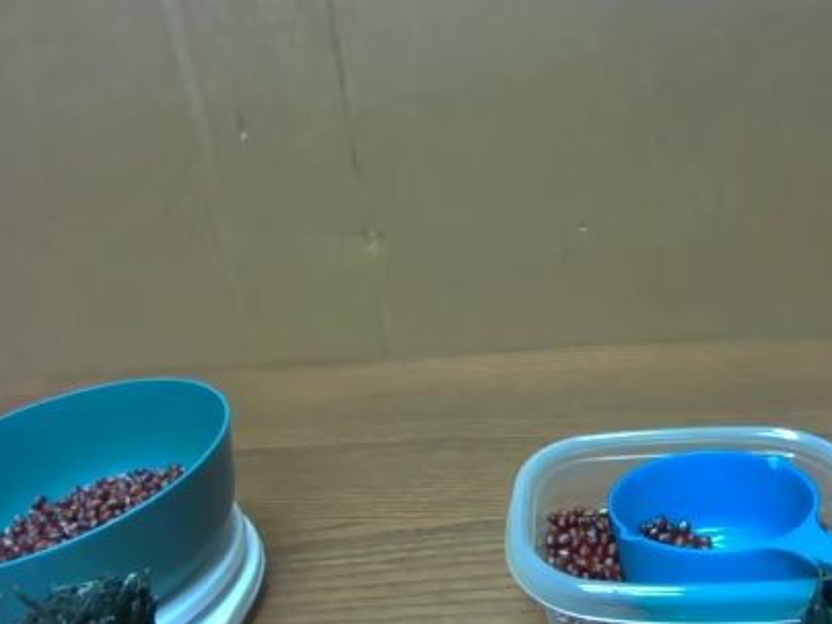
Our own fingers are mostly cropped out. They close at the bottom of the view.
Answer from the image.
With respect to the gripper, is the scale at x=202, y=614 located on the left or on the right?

left

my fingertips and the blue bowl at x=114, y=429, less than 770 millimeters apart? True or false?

True

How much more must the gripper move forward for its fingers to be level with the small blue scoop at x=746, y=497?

195 millimeters in the pointing direction.

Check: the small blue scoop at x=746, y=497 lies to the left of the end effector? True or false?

False

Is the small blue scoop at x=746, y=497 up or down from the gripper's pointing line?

It's down in the gripper's frame.

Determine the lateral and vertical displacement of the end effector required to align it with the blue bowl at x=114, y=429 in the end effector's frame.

You'd move 226 millimeters to the left and 131 millimeters down.

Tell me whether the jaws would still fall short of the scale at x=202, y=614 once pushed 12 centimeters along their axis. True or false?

True

